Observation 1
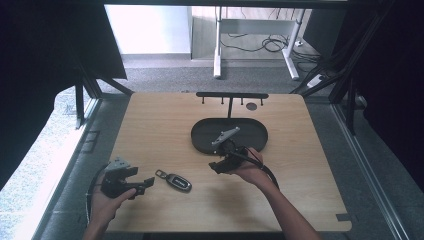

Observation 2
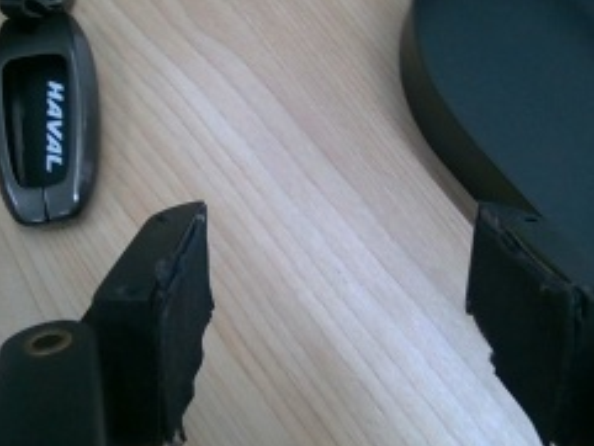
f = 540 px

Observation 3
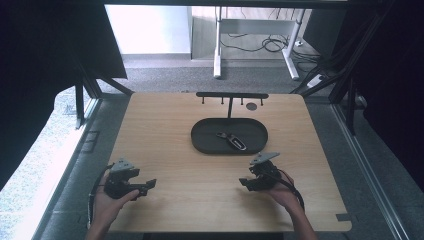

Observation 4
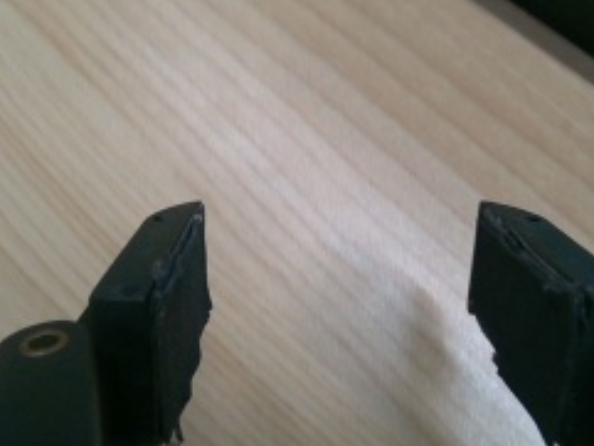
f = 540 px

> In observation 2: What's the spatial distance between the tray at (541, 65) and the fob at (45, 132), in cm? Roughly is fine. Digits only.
21
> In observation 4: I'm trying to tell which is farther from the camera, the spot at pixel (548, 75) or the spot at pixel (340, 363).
spot at pixel (548, 75)
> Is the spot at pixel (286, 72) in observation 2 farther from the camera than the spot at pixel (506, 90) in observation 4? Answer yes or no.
yes
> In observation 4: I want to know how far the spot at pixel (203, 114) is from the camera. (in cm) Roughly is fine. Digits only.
15
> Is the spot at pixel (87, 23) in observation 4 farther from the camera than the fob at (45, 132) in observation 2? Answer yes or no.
no
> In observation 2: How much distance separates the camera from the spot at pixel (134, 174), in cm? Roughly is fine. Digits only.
21
